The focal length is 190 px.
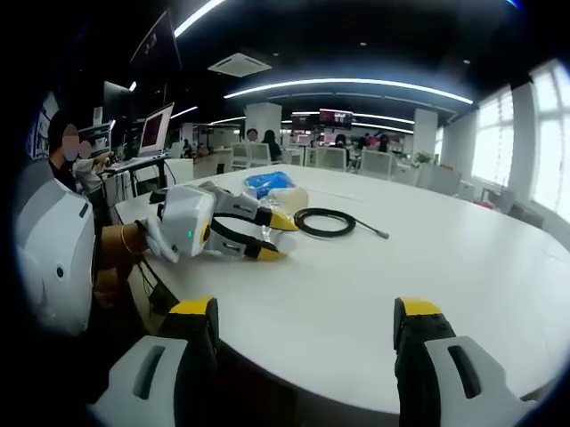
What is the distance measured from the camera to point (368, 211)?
52.1 centimetres

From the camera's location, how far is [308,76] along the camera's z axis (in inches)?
145.14

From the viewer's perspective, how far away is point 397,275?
0.840 feet

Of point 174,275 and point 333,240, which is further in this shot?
point 333,240

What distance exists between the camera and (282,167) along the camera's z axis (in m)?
1.235

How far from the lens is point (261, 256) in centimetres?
27.8

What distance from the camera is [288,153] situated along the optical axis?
401.7 centimetres

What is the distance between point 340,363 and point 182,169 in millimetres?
2302

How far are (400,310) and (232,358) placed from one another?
0.155 meters

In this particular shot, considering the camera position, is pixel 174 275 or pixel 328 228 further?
pixel 328 228

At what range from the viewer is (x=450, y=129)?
3.950 metres

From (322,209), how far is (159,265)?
0.376 meters

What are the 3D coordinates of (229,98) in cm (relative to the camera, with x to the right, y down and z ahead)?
(-218.7, -364.2, 465.3)

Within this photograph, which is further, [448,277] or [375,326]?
[448,277]

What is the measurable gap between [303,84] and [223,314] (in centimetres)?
562.6

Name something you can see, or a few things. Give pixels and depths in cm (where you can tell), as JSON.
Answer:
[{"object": "blue bag", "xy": [270, 181], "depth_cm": 50.5}, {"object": "coiled black cable", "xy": [326, 221]}]

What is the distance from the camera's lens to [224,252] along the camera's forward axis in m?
0.261

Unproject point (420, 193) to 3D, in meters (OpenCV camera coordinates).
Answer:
(0.656, -0.126, 0.874)
